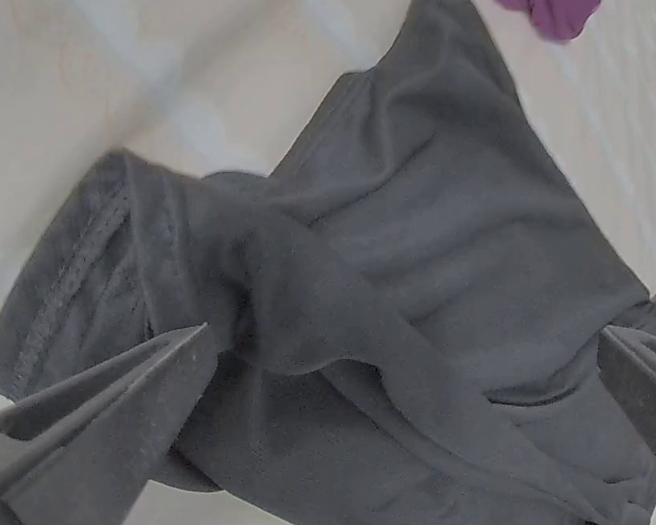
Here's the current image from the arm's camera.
distance camera point (x=516, y=174)
Report lengths in millimetres.
Maybe 214mm.

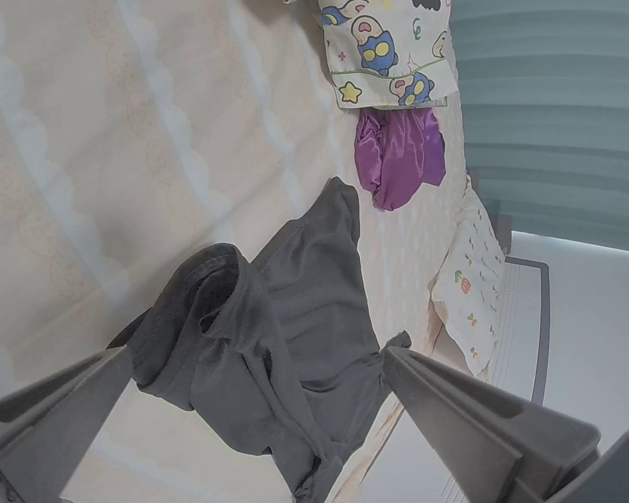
distance camera point (x=315, y=173)
Report lengths in millimetres.
Maybe 251mm.

